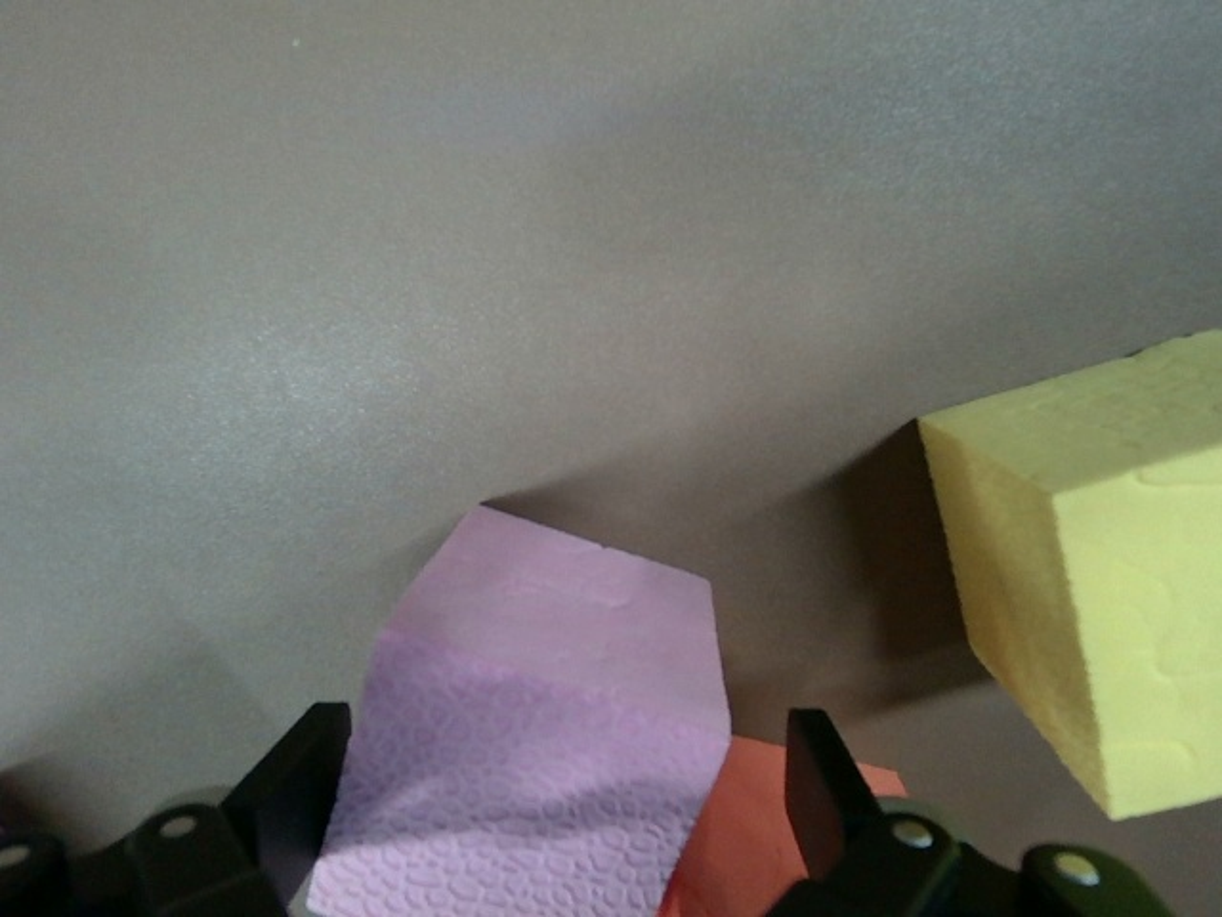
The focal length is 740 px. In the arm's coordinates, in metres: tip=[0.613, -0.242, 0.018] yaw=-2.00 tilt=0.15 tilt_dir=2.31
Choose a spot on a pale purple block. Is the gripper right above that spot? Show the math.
Pale purple block: pixel (541, 744)
Spot straight below the gripper: (570, 746)
Gap right in the picture ≈ 0.001 m
Gap up in the picture ≈ 0.028 m
Picture right, in the arm's axes = (cos(yaw), sin(yaw)) = (cos(-2.00), sin(-2.00)) = (-0.416, -0.909)
Picture up, in the arm's axes = (-sin(yaw), cos(yaw)) = (0.909, -0.416)
Move = gap right × picture right + gap up × picture up = 0.001 × (-0.416, -0.909) + 0.028 × (0.909, -0.416) = (0.025, -0.013) m
Goal = tip + move = (0.613, -0.242) + (0.025, -0.013) = (0.638, -0.255) m
Distance to move = √(0.025² + (-0.013)²) = 0.028 m
Lined up (within 0.02 m)? 0.028 ≥ 0.02, so no
